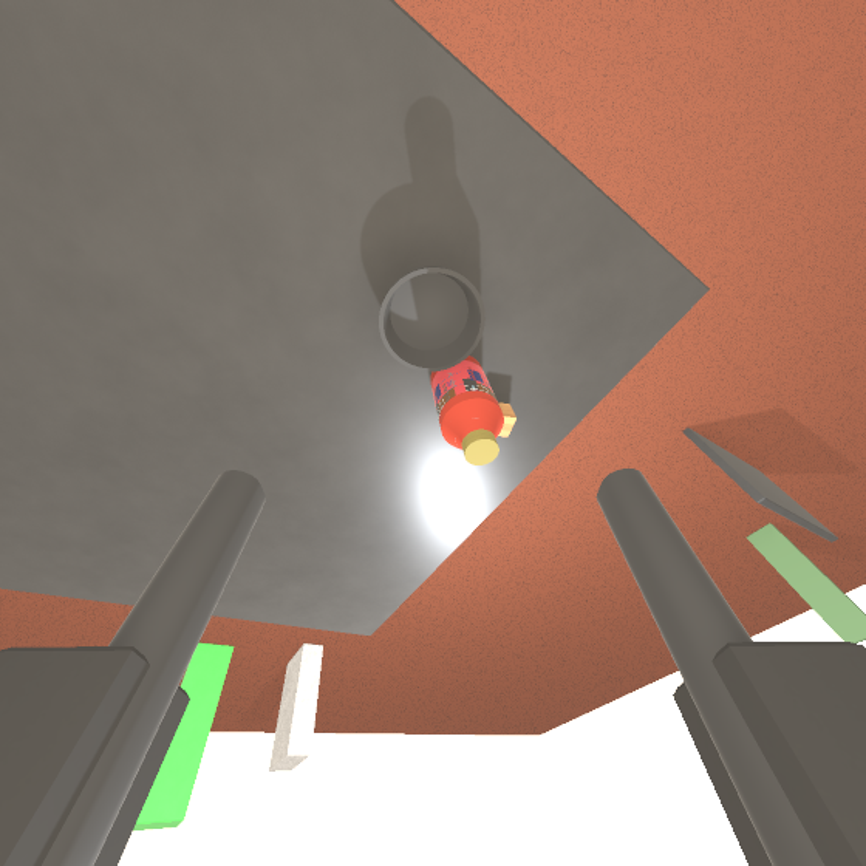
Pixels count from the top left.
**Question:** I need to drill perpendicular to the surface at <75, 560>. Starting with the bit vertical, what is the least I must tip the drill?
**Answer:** 0 deg

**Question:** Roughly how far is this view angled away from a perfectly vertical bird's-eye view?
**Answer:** 39 deg

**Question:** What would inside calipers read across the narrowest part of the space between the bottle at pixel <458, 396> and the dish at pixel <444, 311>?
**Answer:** 0.005 m

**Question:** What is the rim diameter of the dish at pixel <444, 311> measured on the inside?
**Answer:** 0.089 m

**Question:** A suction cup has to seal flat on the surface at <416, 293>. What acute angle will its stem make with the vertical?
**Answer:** 0 deg

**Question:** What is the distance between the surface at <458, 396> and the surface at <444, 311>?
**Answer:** 0.088 m

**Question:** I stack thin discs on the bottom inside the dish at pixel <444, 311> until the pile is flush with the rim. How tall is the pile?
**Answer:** 0.026 m

